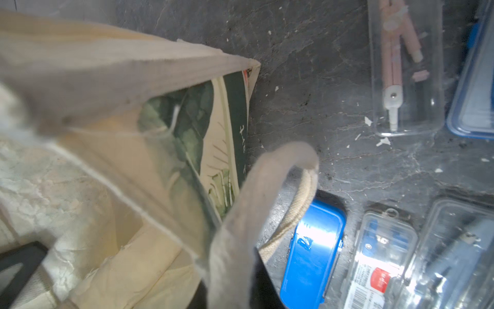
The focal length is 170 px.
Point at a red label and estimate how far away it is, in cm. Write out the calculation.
Location: (379, 278)
Endpoints: (375, 289), (384, 270)
Apparent size = sqrt((384 - 375)^2 + (289 - 270)^2) = 21 px
Physical size ≈ 2.4 cm
Depth = focal length * physical size / apparent size = 170 * 2.4 / 21 = 19.4 cm
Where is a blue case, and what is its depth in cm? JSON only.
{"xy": [316, 243], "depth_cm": 21.7}
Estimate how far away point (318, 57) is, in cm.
20.1
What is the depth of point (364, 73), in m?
0.18
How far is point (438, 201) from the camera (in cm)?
15.9
